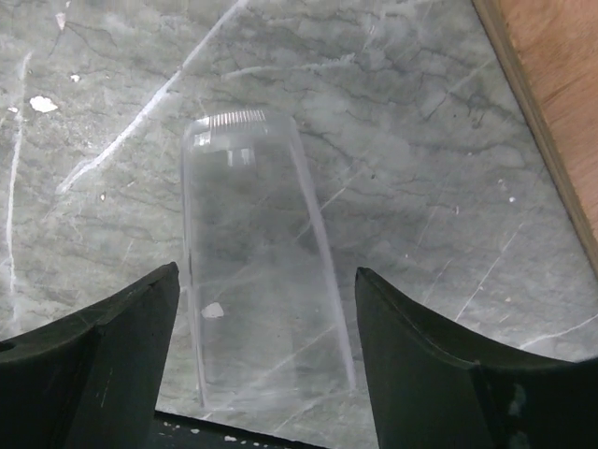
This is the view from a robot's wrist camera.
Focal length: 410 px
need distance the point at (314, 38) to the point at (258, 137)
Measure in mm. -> 40 millimetres
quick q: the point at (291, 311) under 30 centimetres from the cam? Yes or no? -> yes
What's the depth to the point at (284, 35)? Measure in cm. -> 13.7 centimetres
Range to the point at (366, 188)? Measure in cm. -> 16.8 centimetres
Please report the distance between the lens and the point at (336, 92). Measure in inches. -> 5.8 inches
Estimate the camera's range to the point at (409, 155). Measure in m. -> 0.163 metres
